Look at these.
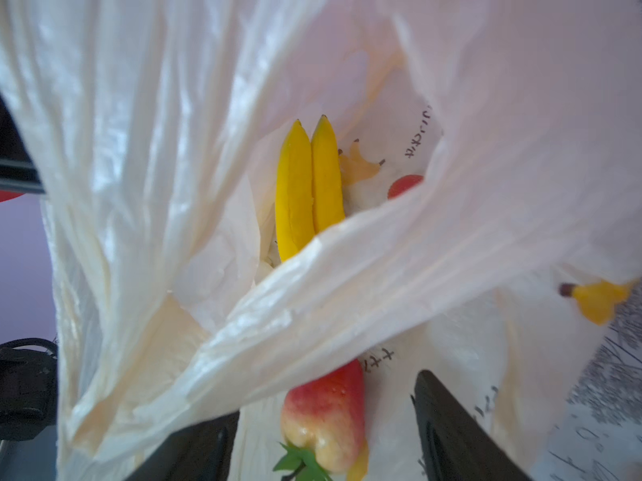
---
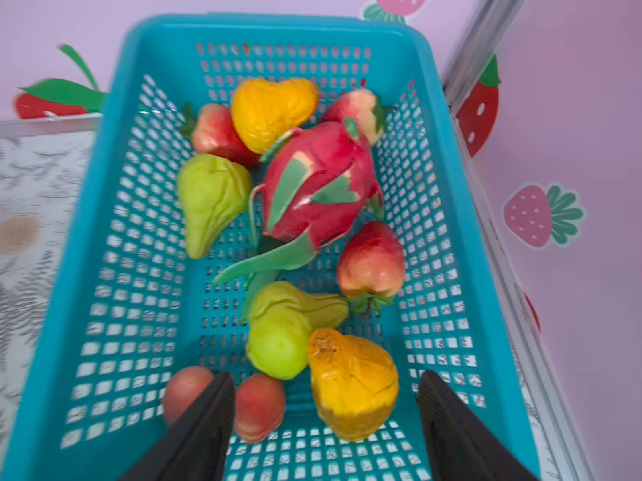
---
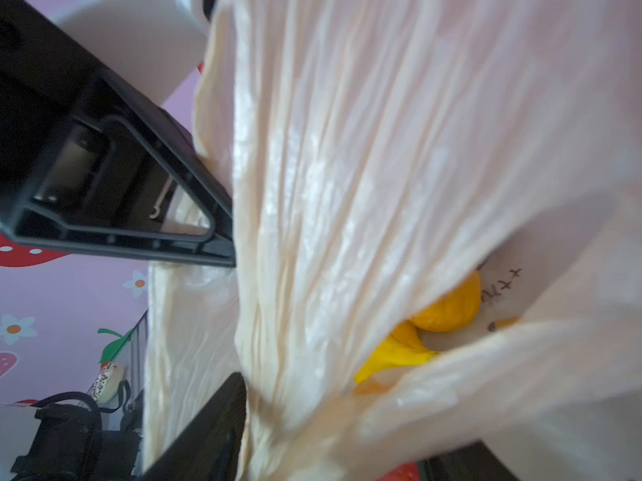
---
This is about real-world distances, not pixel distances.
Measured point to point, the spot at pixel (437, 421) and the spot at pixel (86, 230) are 5.0 in apart.
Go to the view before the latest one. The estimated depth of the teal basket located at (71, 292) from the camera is 6.2 in.
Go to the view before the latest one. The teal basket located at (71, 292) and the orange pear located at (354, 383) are 6.9 in apart.
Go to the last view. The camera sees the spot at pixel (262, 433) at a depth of 3.3 in.
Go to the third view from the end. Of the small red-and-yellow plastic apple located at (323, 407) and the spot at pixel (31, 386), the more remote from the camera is the spot at pixel (31, 386).
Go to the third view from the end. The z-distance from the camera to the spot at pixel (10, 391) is 13.2 in.
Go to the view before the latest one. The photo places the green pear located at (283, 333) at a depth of 7.8 in.
